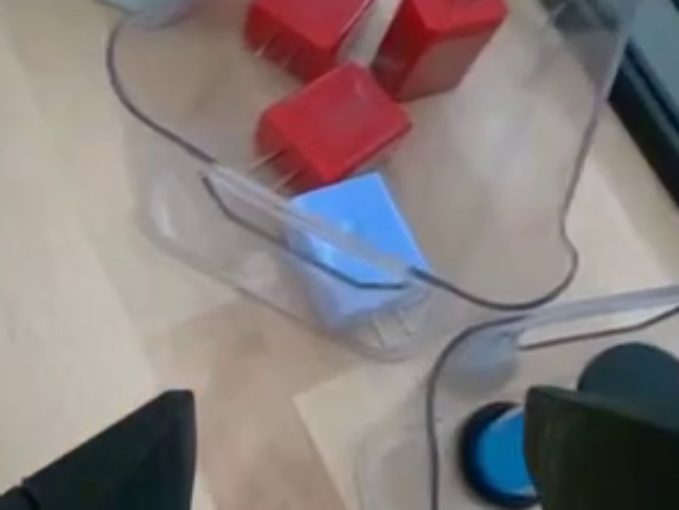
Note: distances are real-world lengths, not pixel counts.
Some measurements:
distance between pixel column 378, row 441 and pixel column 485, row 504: 5.3cm
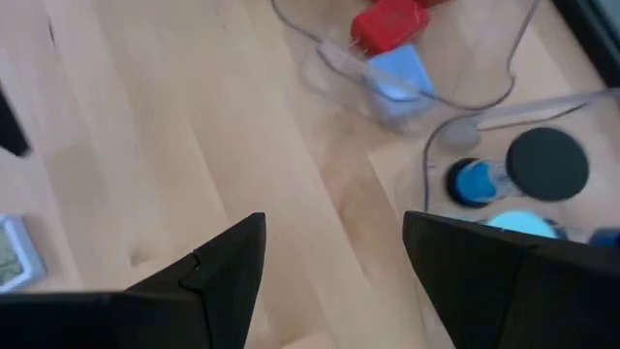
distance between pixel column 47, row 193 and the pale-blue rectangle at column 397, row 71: 33.9cm
